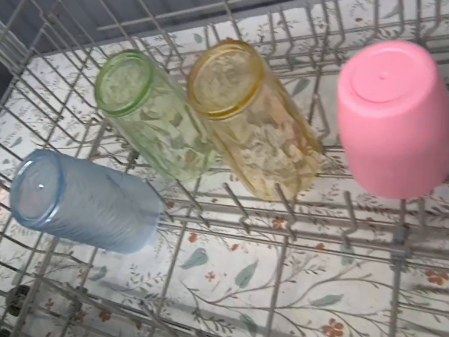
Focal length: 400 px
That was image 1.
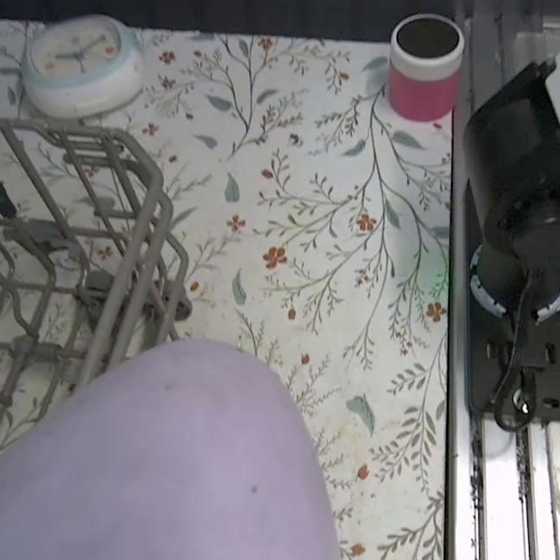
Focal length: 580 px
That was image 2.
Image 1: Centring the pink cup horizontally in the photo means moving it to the left.
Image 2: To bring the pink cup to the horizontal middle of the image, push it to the left.
